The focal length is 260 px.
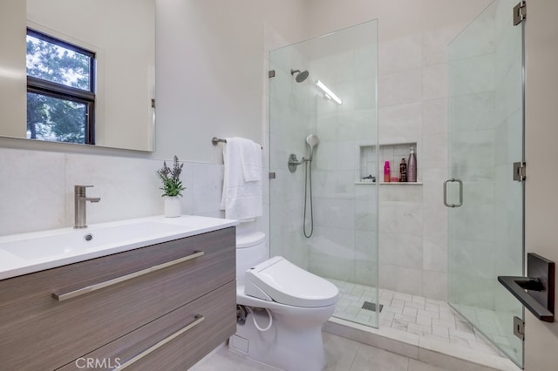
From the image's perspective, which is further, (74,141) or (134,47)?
(134,47)

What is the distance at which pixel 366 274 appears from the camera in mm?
2031

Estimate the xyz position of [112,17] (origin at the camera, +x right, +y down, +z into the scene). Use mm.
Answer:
(-741, -745, 1144)

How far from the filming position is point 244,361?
157 centimetres

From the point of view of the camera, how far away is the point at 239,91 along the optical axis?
188cm

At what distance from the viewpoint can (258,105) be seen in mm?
2070

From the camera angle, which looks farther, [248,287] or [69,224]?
[248,287]

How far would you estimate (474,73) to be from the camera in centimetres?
194

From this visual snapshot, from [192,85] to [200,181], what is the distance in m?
0.56

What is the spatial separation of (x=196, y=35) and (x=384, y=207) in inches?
80.8

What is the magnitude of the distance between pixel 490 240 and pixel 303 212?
1366 millimetres

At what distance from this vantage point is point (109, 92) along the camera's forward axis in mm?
1134

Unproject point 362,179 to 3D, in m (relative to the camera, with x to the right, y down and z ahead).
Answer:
(0.68, -0.05, 2.11)

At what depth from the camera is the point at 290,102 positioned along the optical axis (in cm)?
231

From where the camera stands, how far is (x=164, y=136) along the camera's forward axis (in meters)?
1.36

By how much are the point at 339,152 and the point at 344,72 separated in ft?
2.16

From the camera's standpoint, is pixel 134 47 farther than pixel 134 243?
Yes

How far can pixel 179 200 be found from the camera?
1.30m

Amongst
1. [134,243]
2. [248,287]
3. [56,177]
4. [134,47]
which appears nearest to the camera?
[134,243]

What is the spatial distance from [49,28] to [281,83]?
1596mm

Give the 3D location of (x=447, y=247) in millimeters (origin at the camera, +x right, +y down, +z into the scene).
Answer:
(1425, 527, 2176)

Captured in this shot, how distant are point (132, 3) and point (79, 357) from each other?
142 centimetres

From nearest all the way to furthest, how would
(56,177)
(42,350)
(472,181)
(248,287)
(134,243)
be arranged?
(42,350)
(134,243)
(56,177)
(248,287)
(472,181)
